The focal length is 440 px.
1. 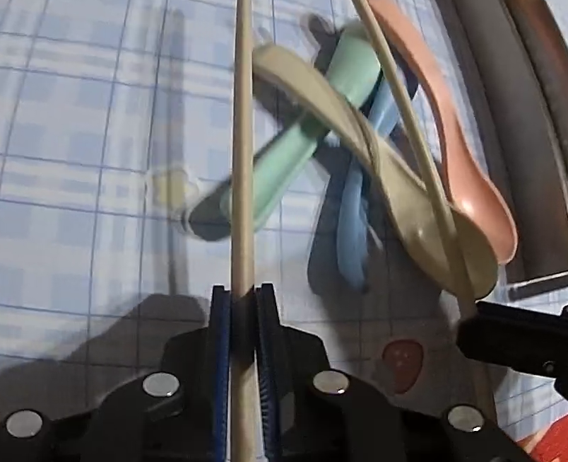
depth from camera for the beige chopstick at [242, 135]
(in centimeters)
13.2cm
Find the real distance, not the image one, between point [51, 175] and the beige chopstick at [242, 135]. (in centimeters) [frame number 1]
6.6cm
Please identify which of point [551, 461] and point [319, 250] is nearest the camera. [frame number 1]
Point [319, 250]
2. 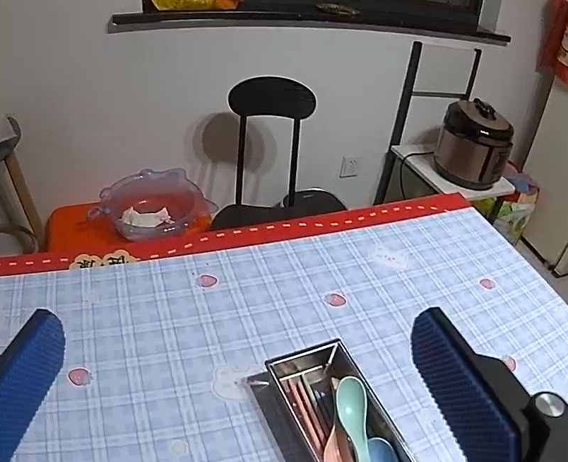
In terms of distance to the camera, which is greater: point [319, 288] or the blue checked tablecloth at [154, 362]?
Point [319, 288]
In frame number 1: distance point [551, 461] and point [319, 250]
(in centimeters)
22.6cm
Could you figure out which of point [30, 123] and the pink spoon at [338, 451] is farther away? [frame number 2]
Point [30, 123]
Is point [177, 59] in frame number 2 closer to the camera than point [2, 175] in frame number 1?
No
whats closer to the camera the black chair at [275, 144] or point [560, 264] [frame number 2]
The black chair at [275, 144]
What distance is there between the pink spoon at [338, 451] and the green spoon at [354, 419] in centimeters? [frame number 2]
3.8cm
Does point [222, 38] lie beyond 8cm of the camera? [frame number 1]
Yes
